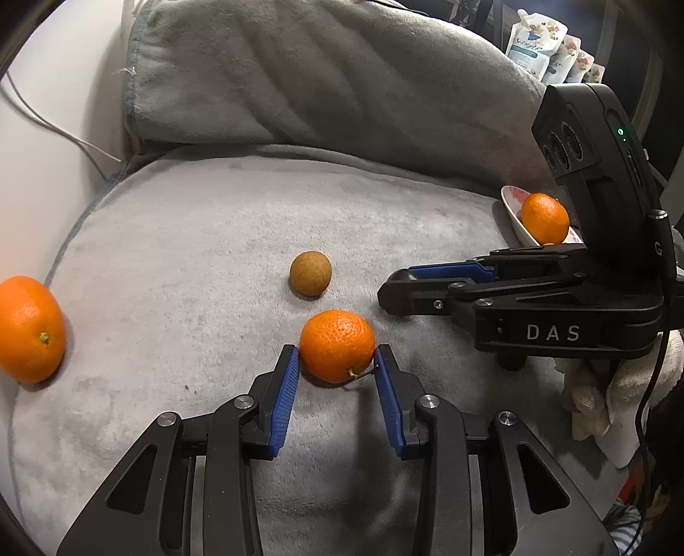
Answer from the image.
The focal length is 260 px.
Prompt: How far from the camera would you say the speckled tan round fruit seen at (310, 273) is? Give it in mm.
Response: The speckled tan round fruit seen at (310, 273) sits about 146 millimetres away.

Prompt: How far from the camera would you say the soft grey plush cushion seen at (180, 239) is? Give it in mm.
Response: The soft grey plush cushion seen at (180, 239) sits about 161 millimetres away.

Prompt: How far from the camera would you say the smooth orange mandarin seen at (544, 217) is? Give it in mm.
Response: The smooth orange mandarin seen at (544, 217) sits about 230 millimetres away.

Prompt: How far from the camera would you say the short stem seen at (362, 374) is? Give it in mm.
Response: The short stem seen at (362, 374) sits about 120 millimetres away.

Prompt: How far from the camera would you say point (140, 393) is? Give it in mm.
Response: Point (140, 393) sits about 95 millimetres away.

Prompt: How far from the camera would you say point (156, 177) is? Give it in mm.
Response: Point (156, 177) sits about 199 millimetres away.

